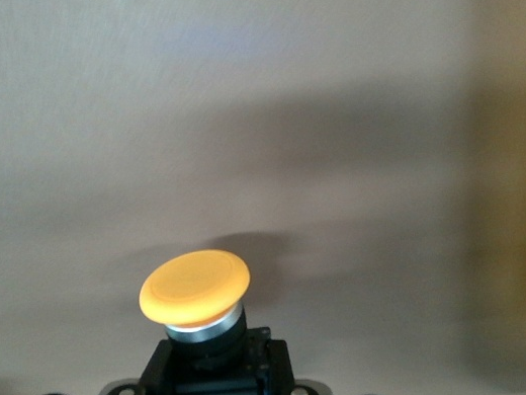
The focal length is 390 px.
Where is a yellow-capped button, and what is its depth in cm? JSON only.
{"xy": [195, 288], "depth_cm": 14.5}
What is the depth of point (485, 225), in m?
0.168
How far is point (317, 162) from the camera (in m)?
0.162
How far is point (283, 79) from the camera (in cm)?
15.1
